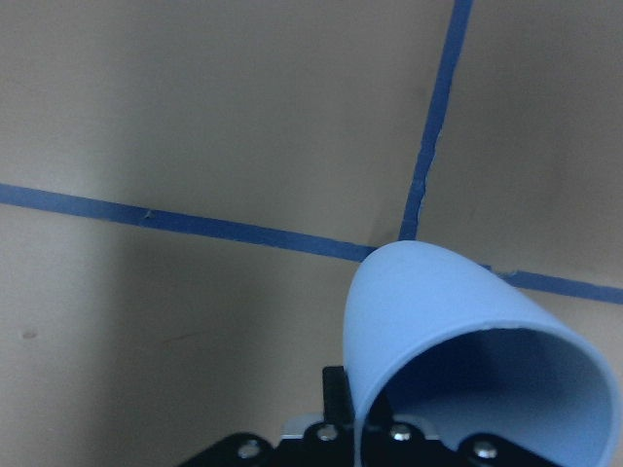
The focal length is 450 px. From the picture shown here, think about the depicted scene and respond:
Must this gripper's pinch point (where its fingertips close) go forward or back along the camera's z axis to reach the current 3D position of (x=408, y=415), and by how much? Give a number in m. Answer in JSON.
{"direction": "back", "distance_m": 0.027}

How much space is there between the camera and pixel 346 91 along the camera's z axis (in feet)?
0.750

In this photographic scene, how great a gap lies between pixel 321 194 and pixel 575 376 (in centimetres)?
13.8

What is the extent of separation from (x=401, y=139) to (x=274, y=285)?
0.336 feet

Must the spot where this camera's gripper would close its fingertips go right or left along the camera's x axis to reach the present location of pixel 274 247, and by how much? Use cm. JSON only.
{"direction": "left", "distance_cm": 3.4}

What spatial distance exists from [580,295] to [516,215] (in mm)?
65

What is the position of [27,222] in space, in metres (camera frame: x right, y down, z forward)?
(-0.142, -0.005, 0.222)

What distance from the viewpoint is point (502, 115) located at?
24.0 cm

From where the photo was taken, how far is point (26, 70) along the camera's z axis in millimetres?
210

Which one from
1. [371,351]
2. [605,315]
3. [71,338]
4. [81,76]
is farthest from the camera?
[605,315]

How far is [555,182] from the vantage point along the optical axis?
250 mm

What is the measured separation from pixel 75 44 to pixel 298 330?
180 mm

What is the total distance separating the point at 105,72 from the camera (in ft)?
0.703

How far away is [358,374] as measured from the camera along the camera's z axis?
14.2 centimetres

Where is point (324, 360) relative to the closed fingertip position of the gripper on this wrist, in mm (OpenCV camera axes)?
(-7, 13, 91)

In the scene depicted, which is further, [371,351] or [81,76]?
[81,76]

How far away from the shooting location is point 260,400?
25.2 centimetres

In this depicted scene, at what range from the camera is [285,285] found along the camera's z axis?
242mm

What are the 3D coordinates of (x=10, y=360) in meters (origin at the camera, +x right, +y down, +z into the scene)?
(-0.158, 0.066, 0.232)

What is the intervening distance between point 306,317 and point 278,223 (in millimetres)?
54

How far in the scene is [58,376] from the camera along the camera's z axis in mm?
237

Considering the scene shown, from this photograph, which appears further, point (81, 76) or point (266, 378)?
point (266, 378)

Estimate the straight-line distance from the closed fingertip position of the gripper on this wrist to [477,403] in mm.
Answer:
57

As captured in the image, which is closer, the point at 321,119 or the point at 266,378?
the point at 321,119

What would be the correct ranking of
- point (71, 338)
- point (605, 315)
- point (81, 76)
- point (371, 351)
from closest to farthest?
point (371, 351) → point (81, 76) → point (71, 338) → point (605, 315)

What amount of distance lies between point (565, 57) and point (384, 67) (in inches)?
3.89

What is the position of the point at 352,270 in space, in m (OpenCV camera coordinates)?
(0.020, 0.021, 0.245)
